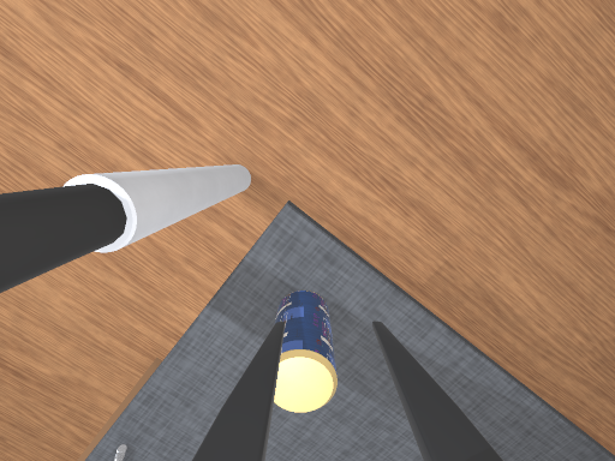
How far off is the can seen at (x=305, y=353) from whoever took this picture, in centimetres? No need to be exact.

It's 24 cm away.

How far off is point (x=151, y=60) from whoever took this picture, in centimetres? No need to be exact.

It's 85 cm away.

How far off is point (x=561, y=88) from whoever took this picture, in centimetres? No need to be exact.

It's 86 cm away.

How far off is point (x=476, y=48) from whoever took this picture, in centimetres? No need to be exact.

It's 84 cm away.

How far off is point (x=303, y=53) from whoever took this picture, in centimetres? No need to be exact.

It's 84 cm away.

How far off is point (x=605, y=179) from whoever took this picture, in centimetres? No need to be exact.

It's 93 cm away.

